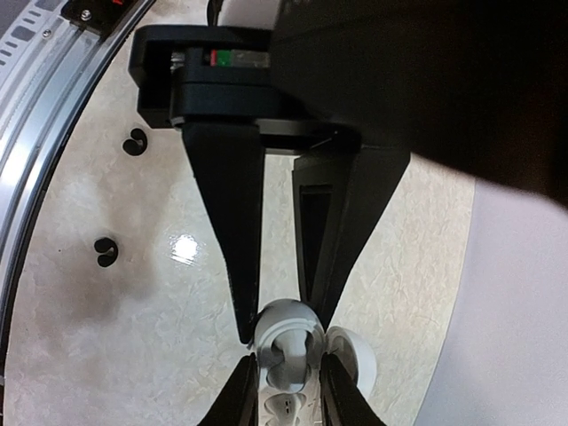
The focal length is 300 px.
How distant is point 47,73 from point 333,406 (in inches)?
13.72

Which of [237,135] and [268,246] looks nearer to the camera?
[237,135]

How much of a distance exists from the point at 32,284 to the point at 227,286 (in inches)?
8.08

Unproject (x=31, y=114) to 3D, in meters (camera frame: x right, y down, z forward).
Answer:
(-0.246, -0.095, 0.211)

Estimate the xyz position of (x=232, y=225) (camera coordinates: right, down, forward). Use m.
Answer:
(-0.015, 0.004, 0.084)

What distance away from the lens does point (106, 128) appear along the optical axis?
25.3 cm

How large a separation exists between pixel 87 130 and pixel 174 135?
0.297 ft

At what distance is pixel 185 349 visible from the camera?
28.7 cm

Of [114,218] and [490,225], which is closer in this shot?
[114,218]

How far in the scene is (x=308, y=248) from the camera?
12.5cm

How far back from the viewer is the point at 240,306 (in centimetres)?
9.7

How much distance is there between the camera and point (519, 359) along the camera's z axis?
0.402m

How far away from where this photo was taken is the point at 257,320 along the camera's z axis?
3.98 inches

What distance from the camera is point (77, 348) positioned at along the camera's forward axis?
22.9cm

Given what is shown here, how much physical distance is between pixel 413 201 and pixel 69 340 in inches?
20.24

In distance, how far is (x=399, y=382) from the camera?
1.523 feet

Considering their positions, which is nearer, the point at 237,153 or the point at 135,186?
the point at 237,153

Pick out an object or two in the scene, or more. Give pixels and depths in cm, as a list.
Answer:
- white earbud (289, 362): 9.1 cm
